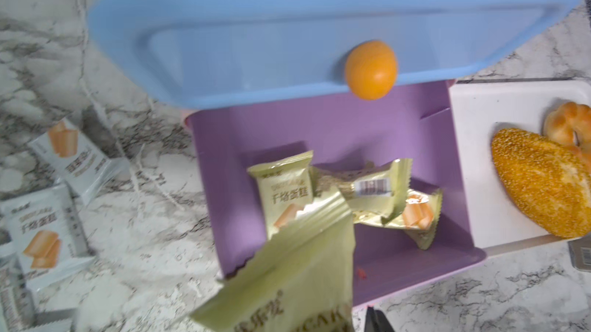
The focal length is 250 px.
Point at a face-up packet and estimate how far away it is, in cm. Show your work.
Pixel: (43, 222)
Edge pixels: (32, 193), (62, 278)
Size in the image = √((62 - 32)² + (278 - 193)²) = 90 px
True size ≈ 7.8 cm
Distance from the camera = focal length · true size / size in the image = 250 · 7.8 / 90 = 21.7 cm
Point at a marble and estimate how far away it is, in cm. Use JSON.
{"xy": [562, 319], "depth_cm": 33.6}
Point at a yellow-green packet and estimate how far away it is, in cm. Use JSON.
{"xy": [281, 177], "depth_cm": 19.0}
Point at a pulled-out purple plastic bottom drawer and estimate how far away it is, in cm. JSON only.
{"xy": [354, 131], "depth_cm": 22.1}
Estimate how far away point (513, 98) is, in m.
0.359
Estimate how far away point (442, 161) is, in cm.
21.3
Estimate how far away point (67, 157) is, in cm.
23.2
